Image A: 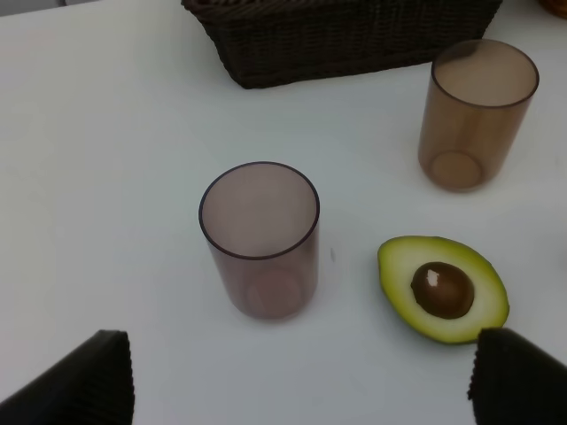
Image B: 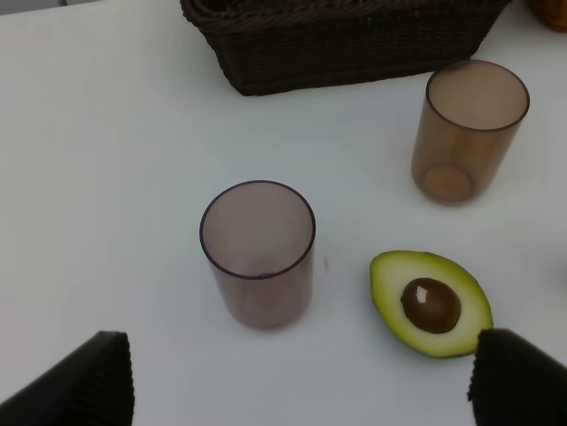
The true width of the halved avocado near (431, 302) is 7.4cm.
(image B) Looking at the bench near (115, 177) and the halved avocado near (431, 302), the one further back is the bench.
